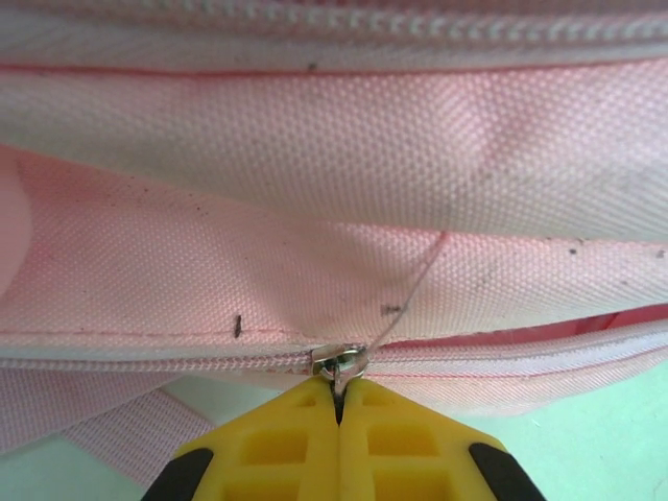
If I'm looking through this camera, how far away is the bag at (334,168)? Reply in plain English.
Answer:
Depth: 6.5 cm.
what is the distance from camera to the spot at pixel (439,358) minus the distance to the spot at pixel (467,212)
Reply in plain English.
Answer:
The spot at pixel (439,358) sits 3.2 cm further back.
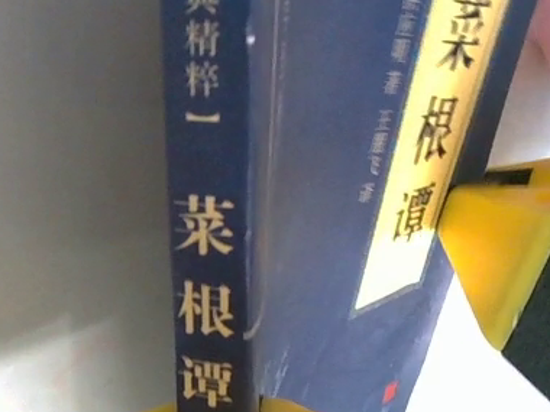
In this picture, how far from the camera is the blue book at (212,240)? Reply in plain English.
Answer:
I'd say 5.7 cm.
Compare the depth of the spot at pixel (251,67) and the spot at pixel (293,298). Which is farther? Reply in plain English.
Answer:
Looks like the spot at pixel (293,298).
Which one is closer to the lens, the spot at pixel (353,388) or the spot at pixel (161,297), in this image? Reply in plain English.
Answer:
The spot at pixel (161,297) sits closer.
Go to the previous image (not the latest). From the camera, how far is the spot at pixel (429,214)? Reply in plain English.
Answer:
7.0 cm or so.
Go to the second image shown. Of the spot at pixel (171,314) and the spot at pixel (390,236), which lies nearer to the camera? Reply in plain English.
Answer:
the spot at pixel (171,314)
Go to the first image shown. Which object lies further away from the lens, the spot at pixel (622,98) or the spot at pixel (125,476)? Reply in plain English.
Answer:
The spot at pixel (125,476), by depth.
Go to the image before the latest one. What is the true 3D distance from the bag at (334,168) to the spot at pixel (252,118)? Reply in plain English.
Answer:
Just about 1.5 cm.
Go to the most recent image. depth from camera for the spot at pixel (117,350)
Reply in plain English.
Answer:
About 11.2 cm from the camera.
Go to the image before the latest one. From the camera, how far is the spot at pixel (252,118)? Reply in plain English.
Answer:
Approximately 6.3 cm.
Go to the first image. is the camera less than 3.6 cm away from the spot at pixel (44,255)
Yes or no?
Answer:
No.
